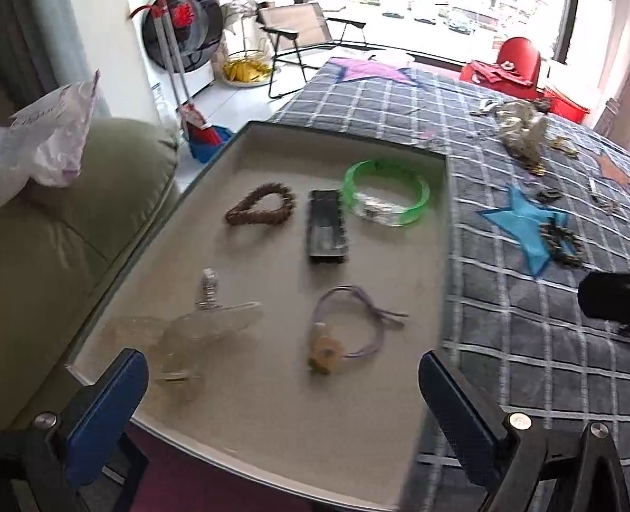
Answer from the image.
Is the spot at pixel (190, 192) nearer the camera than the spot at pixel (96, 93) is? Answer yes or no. Yes
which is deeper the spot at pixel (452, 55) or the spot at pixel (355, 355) spot at pixel (452, 55)
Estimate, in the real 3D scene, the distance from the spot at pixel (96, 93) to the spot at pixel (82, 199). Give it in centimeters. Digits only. 18.0
